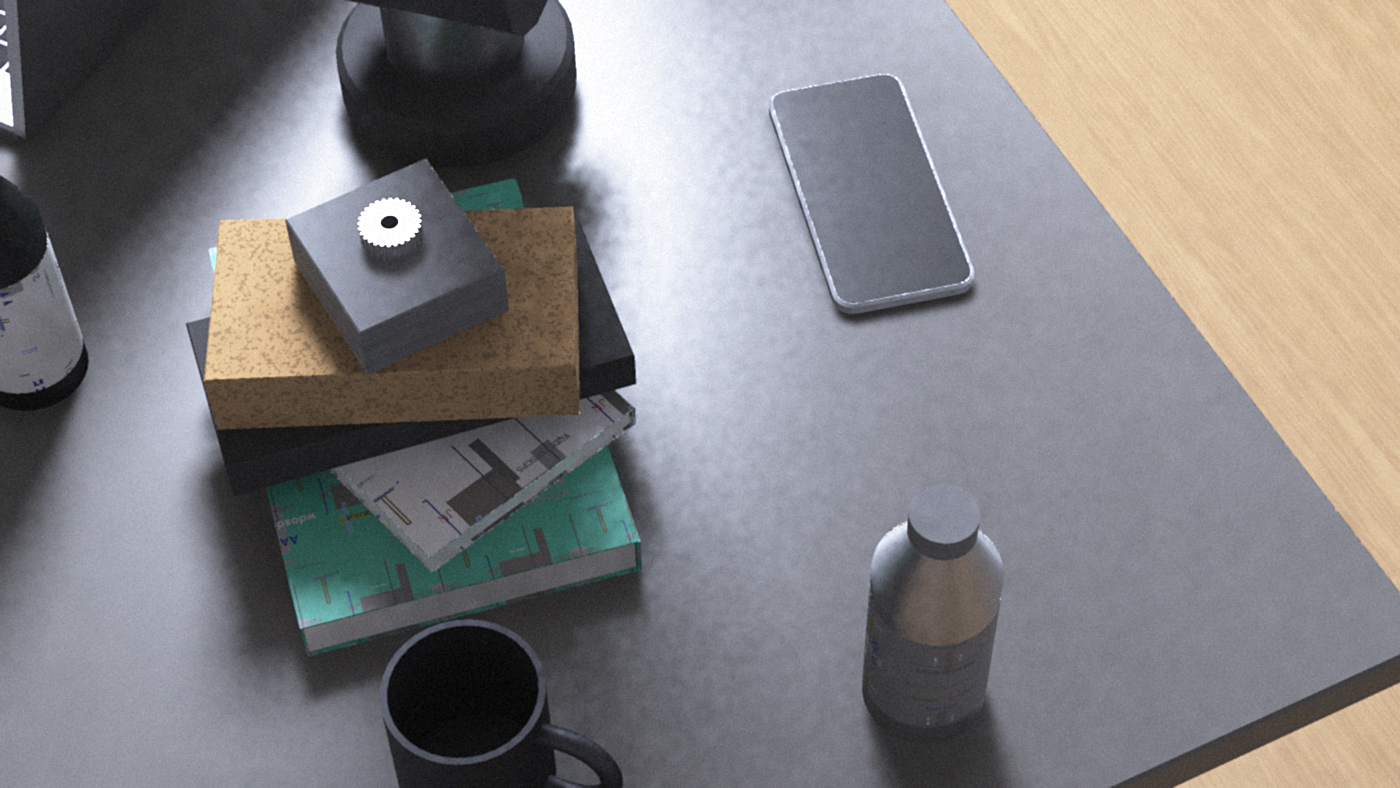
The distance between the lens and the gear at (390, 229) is 1.1 meters.
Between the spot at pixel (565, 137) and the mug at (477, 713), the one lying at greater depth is the spot at pixel (565, 137).
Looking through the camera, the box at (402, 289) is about 1.1 meters away.
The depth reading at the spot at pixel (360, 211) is 1.2 meters.
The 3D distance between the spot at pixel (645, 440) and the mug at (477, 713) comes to 0.2 meters.
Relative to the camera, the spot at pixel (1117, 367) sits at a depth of 1.3 meters.
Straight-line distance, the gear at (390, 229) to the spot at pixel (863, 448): 0.3 meters.
